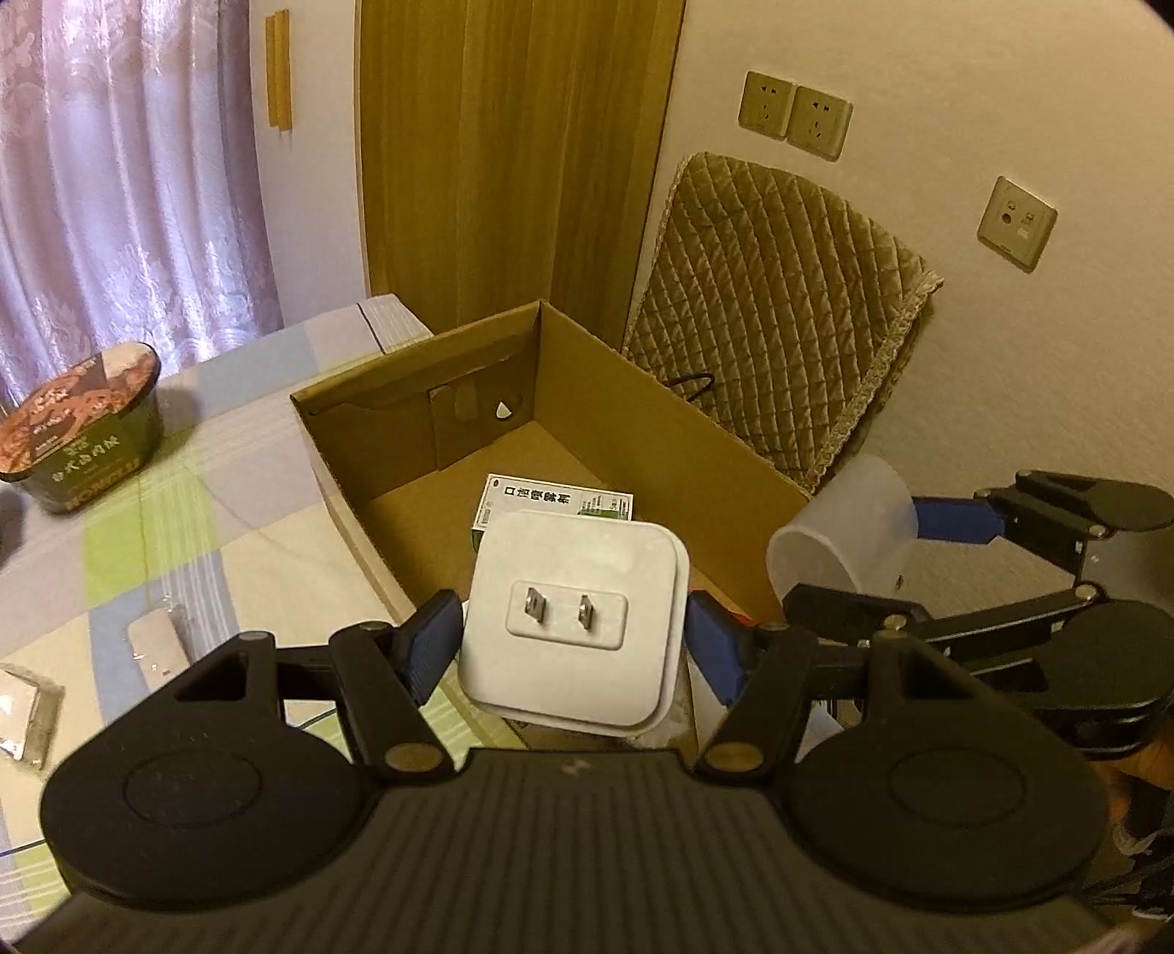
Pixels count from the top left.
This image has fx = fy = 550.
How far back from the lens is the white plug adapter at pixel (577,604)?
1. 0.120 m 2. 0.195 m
1
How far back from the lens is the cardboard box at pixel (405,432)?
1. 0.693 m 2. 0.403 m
2
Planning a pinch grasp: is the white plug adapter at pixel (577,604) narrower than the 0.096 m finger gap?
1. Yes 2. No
1
